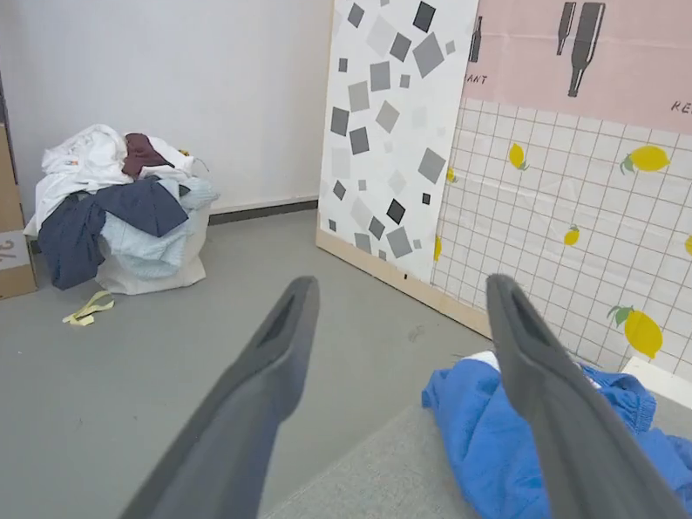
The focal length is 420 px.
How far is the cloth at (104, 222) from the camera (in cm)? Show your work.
True size ≈ 35.7 cm
Endpoints: (46, 257), (163, 187)
Size in pixels = √((163 - 46)² + (257 - 187)²) = 136 px
Depth = focal length × true size / size in pixels = 420 × 35.7 / 136 = 110.3 cm
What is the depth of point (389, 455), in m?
0.367
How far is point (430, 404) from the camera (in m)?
0.418
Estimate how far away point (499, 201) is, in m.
1.092
